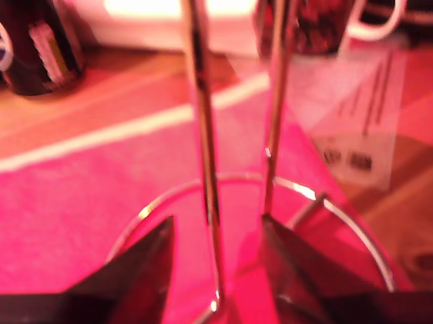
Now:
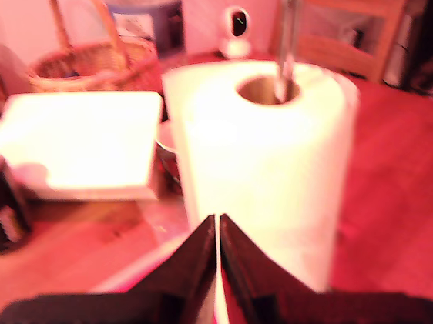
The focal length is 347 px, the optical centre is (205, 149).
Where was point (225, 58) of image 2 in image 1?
out of view
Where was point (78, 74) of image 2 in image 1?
out of view
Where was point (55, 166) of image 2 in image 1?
out of view
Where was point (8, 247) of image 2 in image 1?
[50, 91]
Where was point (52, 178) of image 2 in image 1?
[111, 1]
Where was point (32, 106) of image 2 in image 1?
out of view
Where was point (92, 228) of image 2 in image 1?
[164, 84]
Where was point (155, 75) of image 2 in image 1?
out of view
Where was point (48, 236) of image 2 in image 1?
[105, 87]
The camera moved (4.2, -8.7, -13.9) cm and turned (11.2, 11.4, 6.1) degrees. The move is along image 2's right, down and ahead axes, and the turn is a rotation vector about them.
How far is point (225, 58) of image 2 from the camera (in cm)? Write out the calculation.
In image 1: out of view, so can't triangulate
Depth by eye ≈ 89.4 cm
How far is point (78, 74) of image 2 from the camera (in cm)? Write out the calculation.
In image 1: out of view, so can't triangulate
Depth by eye ≈ 65.0 cm
